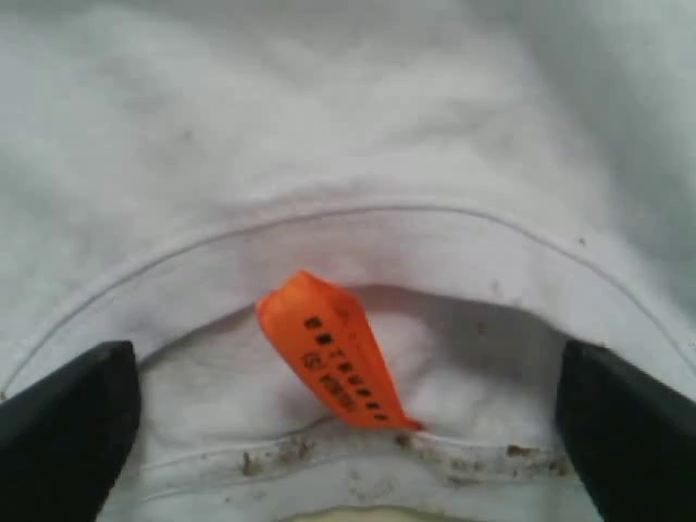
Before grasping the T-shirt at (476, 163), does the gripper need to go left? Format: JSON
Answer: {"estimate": false}
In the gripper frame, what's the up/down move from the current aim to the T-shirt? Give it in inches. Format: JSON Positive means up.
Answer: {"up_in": 1.8}
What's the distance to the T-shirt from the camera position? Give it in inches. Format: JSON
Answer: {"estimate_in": 4.6}
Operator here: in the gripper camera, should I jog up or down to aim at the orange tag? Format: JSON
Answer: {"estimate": "up"}
